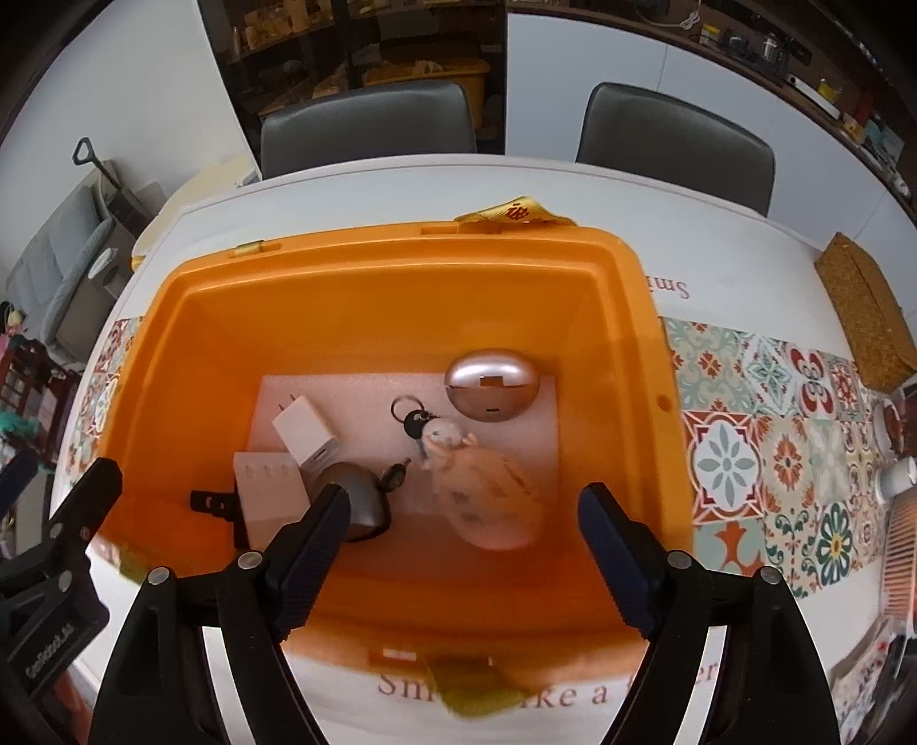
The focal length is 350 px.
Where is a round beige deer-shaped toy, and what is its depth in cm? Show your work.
Location: (485, 495)
Endpoints: (443, 512), (508, 458)
Span in pixels = √((508 − 443)² + (512 − 458)²) = 85 px
Physical span ≈ 5.3 cm
Depth = focal length × physical span / span in pixels = 350 × 5.3 / 85 = 21.8 cm
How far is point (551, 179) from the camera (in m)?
0.414
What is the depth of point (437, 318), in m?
0.208
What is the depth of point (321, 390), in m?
0.276
